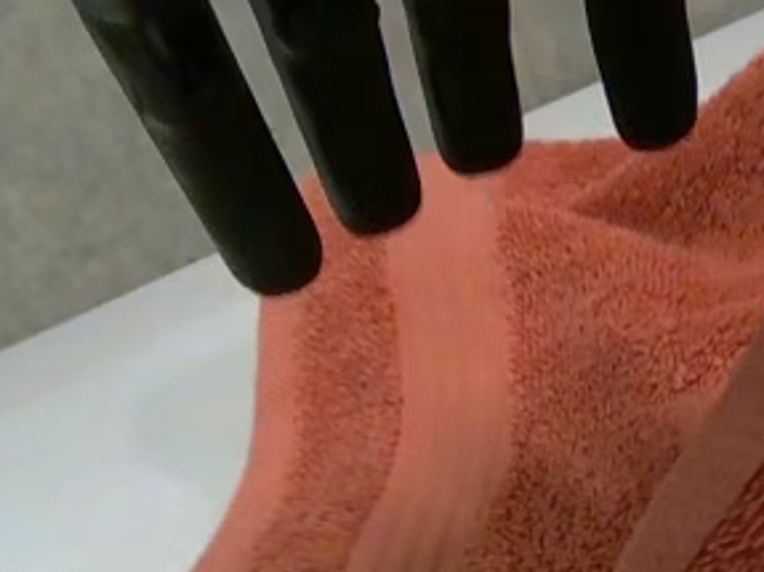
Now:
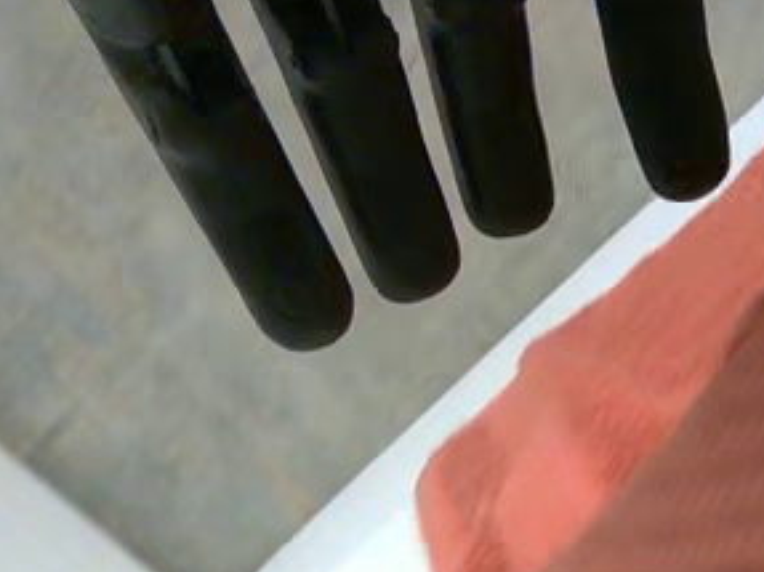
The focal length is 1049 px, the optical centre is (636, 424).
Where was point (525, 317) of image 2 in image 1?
[63, 321]
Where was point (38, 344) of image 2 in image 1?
out of view
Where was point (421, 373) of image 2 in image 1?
out of view
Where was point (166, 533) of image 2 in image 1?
out of view
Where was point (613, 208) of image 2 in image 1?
[196, 237]
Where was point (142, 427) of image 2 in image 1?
out of view
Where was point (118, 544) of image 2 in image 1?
out of view
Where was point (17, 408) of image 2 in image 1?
out of view
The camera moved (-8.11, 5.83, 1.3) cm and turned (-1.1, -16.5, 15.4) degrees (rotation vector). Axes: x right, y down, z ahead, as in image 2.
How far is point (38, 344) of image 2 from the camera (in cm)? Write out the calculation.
In image 1: out of view, so can't triangulate
Depth by eye ≈ 57.2 cm
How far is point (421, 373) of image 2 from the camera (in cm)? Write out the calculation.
In image 1: out of view, so can't triangulate
Depth by eye ≈ 62.8 cm
